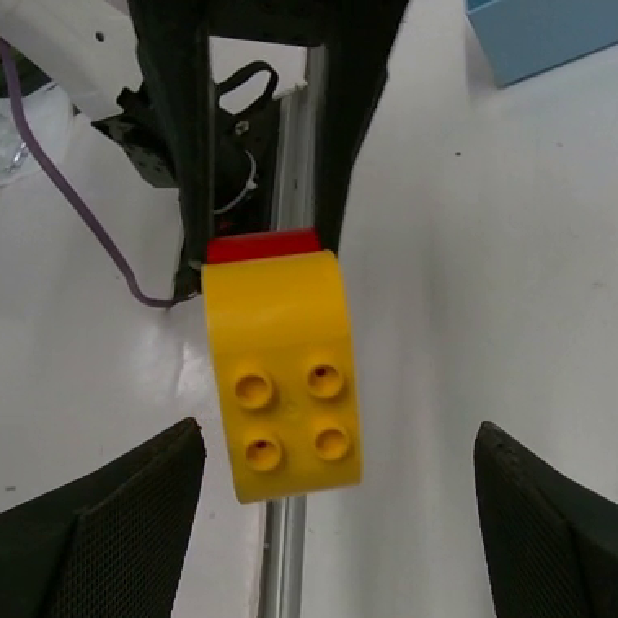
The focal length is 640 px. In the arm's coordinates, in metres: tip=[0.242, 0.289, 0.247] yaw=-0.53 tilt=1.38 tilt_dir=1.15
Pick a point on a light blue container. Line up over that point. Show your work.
Light blue container: at (538, 17)
Going straight down, the gripper lands at: (337, 436)
Gap right in the image ≈ 0.042 m
Gap up in the image ≈ 0.343 m
Image right, in the arm's axes = (cos(yaw), sin(yaw)) = (cos(-0.53), sin(-0.53)) = (0.863, -0.506)
Image up, in the arm's axes = (-sin(yaw), cos(yaw)) = (0.506, 0.863)
Move = gap right × image right + gap up × image up = 0.042 × (0.863, -0.506) + 0.343 × (0.506, 0.863) = (0.210, 0.275) m
Target = tip + move = (0.242, 0.289) + (0.210, 0.275) = (0.452, 0.564) m
Length of the move = √(0.210² + 0.275²) = 0.346 m
Already lined up (within 0.02 m)? 0.346 ≥ 0.02, so no
